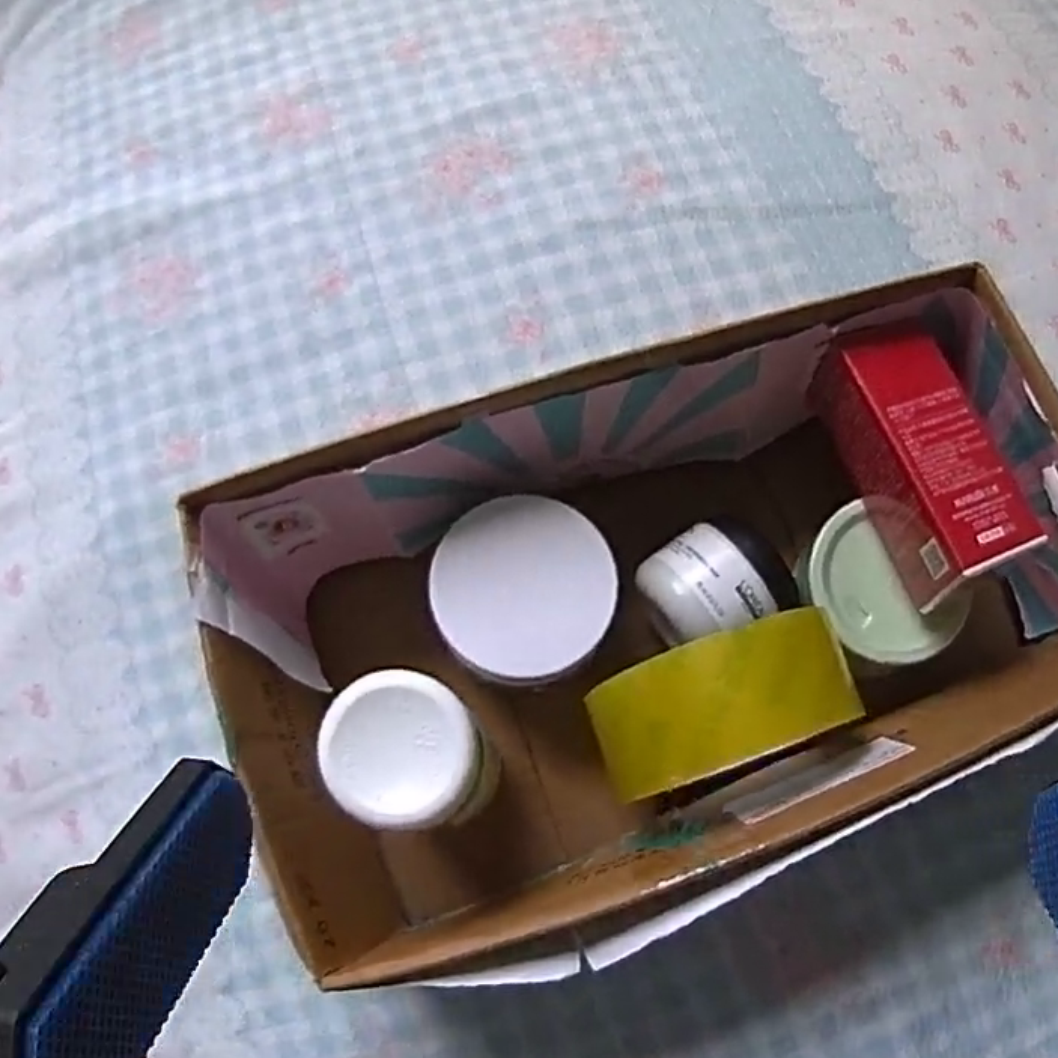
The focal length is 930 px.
If the white cap at pixel (522, 583) should be pushed away from the pale green lid, do the fingers go on its left or right side in the camera image?
right
In OpenGL-style texture coordinates with v = 0 at the bottom of the image, which has the greater v, the white-lidded jar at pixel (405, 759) or the white cap at pixel (522, 583)?
the white cap
Which vertical line of a 3x3 composition grid lies closer to the pale green lid: right or left?
right
If a robot misplaced the yellow tape roll onto the white-lidded jar's location, which direction in the image fixes it, right or left?
right
To wedge a folded napkin into the gap between the yellow tape roll and the white-lidded jar, which side of the yellow tape roll should it go against, from the camera's view: left or right?
left
